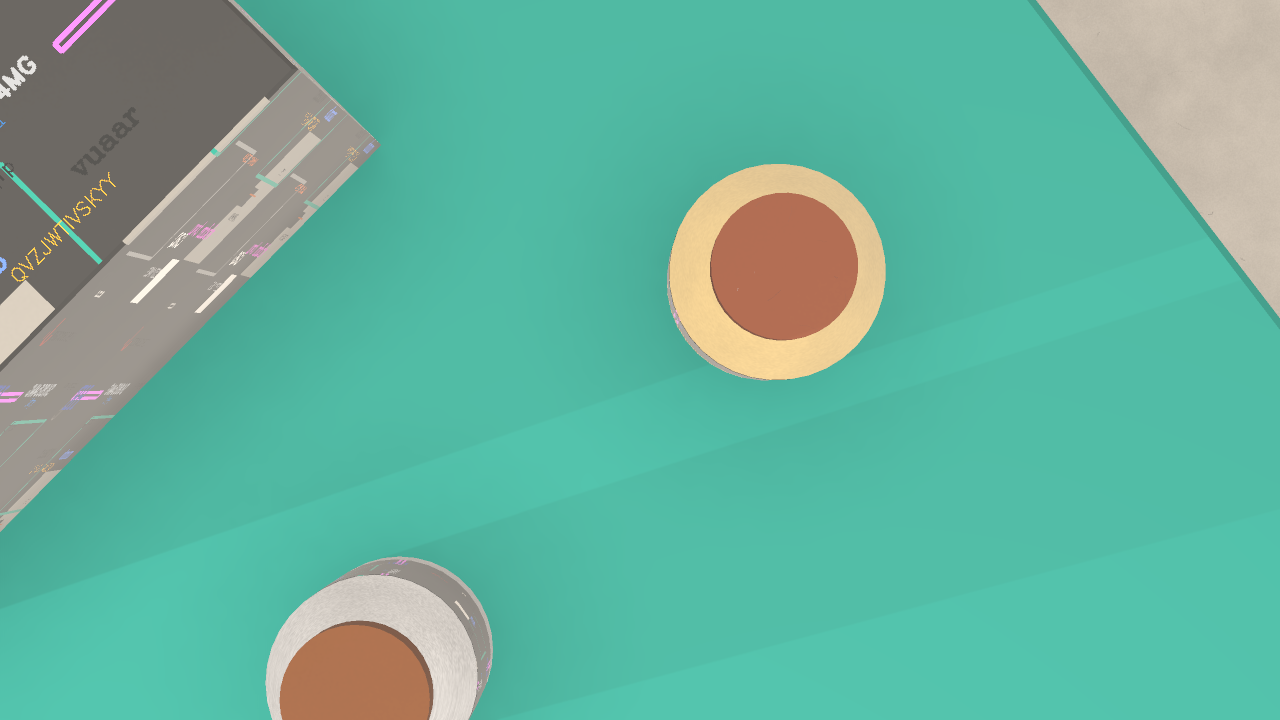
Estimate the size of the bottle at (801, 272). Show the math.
True size ~ 4.6 cm
Opposite edges: (667, 272), (885, 272)
Size in pixels = 885 - 667 = 218 px
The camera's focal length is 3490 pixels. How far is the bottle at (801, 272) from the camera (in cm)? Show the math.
Distance from the camera = focal length * true size / size in pixels = 3490 * 4.6 / 218 = 73.6 cm
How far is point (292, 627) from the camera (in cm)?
73.1
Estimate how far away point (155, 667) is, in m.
0.83
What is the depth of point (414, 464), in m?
0.83
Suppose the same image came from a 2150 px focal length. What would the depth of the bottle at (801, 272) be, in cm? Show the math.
Distance from the camera = focal length * true size / size in pixels = 2150 * 4.6 / 218 = 45.4 cm
